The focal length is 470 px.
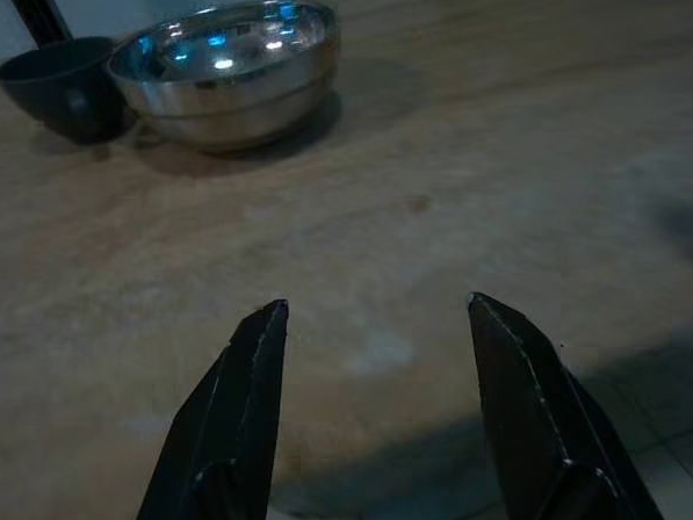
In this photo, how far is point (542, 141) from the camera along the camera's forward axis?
0.297 metres

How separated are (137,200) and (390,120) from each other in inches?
7.24

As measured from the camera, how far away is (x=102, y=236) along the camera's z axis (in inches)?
11.25

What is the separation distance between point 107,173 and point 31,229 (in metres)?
0.066

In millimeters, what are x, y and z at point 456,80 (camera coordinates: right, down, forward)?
(89, -145, 380)

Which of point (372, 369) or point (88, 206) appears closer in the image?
point (372, 369)

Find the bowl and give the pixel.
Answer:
[228, 69]

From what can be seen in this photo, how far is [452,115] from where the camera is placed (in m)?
0.338

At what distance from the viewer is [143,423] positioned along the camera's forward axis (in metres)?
0.189

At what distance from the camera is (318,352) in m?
0.205

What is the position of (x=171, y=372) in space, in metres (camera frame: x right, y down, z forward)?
(-0.076, 0.048, 0.204)

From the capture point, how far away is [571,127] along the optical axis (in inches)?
12.04

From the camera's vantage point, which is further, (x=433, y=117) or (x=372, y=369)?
(x=433, y=117)

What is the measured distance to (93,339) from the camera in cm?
22.4

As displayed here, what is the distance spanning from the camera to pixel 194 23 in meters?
0.368

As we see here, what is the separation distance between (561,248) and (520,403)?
0.166 m

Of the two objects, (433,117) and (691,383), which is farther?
(433,117)

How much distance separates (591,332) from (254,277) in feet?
0.510
